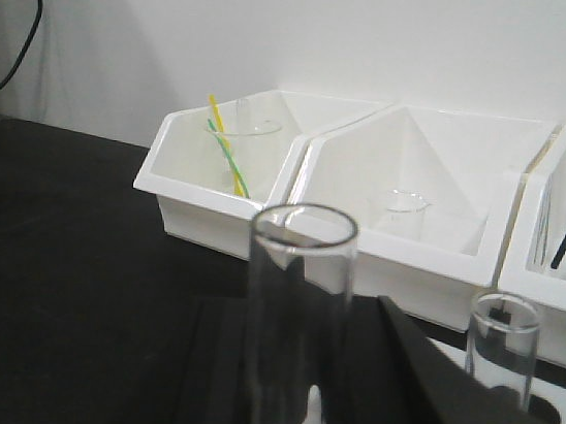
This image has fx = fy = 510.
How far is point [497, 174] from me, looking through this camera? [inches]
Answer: Depth: 19.8 inches.
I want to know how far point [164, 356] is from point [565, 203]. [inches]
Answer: Just about 16.8 inches.
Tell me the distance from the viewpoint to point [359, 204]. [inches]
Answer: Point [359, 204] sits about 17.3 inches away.
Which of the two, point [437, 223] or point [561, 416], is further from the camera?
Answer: Point [437, 223] is further away.
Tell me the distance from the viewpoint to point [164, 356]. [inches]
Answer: Its depth is about 3.5 inches.
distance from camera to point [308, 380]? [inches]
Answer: 3.6 inches, roughly.
